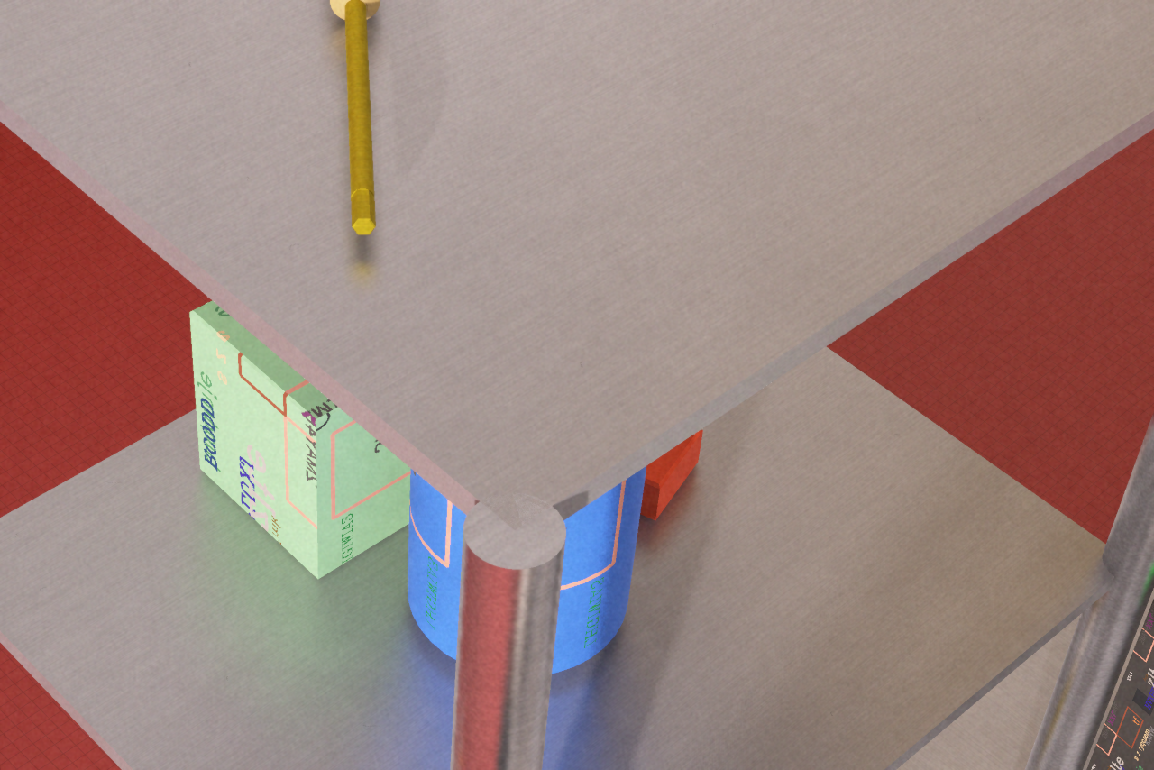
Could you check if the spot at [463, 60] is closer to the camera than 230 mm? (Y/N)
N
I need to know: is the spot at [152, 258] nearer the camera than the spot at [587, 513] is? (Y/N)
N
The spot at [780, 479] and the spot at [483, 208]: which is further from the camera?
The spot at [780, 479]
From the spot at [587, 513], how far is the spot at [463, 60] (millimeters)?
Approximately 161 mm
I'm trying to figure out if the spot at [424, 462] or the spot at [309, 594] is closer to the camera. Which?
The spot at [424, 462]
